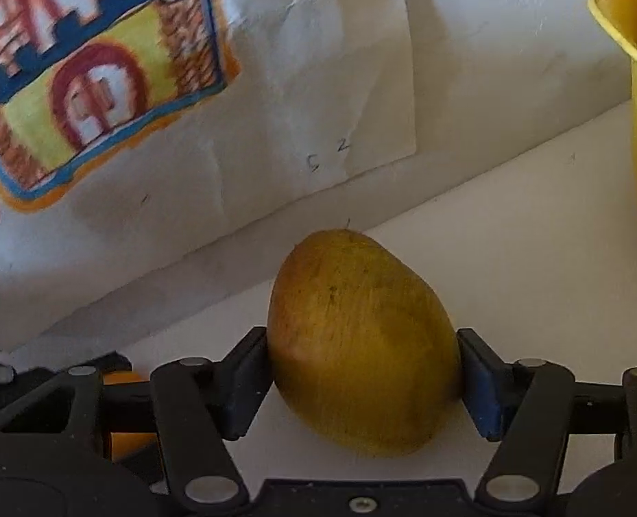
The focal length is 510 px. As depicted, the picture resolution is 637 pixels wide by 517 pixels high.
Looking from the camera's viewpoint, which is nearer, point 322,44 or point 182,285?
point 322,44

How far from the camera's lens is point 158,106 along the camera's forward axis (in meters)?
0.13

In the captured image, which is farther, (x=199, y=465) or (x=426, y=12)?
(x=426, y=12)

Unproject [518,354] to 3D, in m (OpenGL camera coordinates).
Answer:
(0.065, -0.033, -0.158)

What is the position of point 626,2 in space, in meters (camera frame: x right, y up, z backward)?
(0.092, 0.077, -0.120)

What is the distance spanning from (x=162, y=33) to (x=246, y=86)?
31mm

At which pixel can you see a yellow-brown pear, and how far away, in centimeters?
[361, 350], 11.1 centimeters

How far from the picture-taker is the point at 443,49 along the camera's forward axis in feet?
0.53

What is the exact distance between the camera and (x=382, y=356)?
0.11 meters

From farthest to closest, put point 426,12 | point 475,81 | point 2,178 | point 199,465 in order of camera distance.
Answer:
1. point 475,81
2. point 426,12
3. point 2,178
4. point 199,465

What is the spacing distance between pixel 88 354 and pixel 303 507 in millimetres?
162

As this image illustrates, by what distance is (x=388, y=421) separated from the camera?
0.11 metres

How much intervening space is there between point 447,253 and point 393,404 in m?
0.09

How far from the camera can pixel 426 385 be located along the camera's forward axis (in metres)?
0.11

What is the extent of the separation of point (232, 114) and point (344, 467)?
11.3 cm

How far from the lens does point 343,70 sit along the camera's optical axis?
152mm

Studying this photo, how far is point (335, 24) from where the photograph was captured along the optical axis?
0.14m

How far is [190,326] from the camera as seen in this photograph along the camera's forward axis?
0.20 metres
